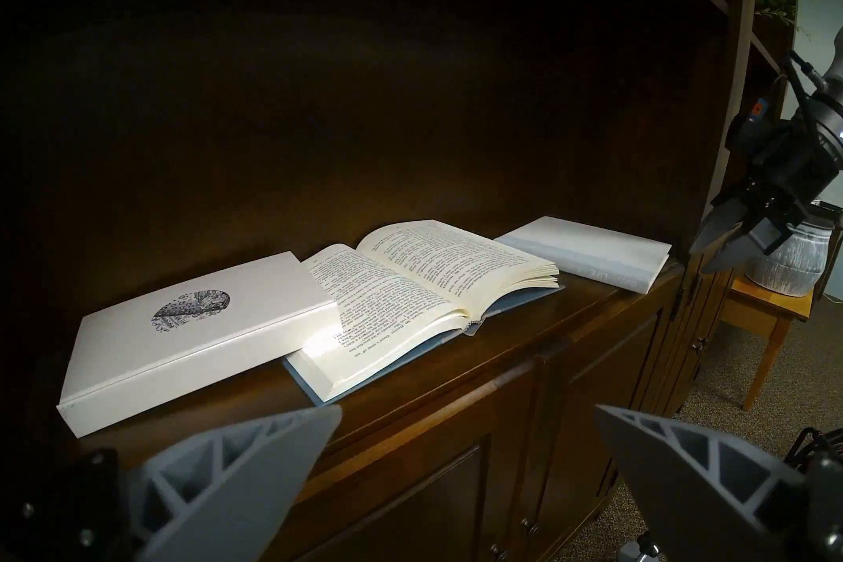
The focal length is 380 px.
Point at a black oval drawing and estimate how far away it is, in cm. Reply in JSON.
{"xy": [200, 304], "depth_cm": 34.2}
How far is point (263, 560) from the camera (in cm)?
23.3
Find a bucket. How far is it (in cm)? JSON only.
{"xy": [795, 266], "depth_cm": 117.6}
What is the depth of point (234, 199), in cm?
40.6
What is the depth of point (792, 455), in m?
0.97
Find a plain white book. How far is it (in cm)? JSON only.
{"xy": [162, 345], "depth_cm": 28.5}
